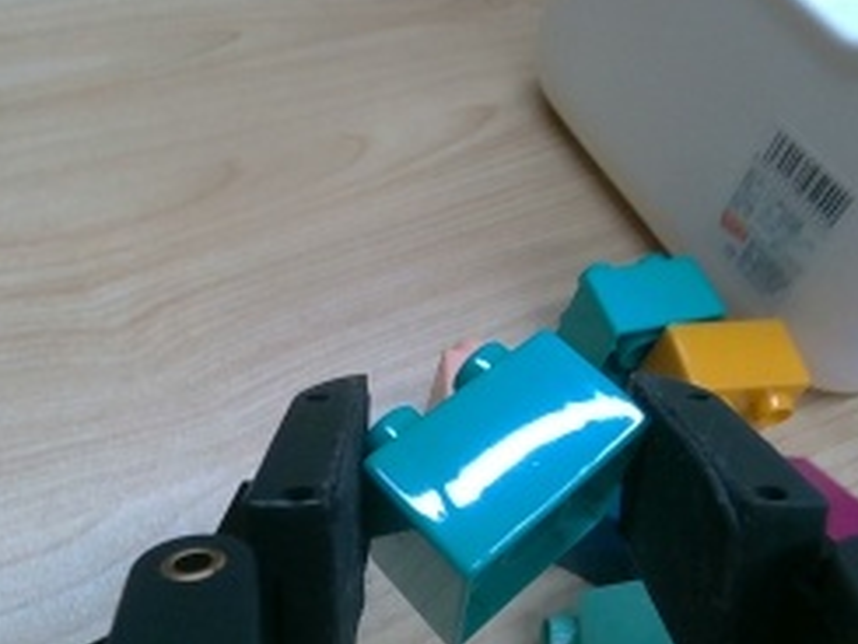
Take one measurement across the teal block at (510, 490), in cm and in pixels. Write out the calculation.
True span ≈ 2.4 cm
Opposite edges: (436, 408), (565, 551)
Span in the image = √((565 − 436)² + (551 − 408)²) = 193 px
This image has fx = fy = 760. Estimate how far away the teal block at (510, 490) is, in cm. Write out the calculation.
Depth = focal length × true span ÷ span in the image = 760 × 2.4 ÷ 193 = 9.5 cm
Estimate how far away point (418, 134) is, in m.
0.249
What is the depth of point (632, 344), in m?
0.186
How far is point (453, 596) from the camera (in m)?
0.088
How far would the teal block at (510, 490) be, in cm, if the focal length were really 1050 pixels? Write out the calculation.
Depth = focal length × true span ÷ span in the image = 1050 × 2.4 ÷ 193 = 13.1 cm
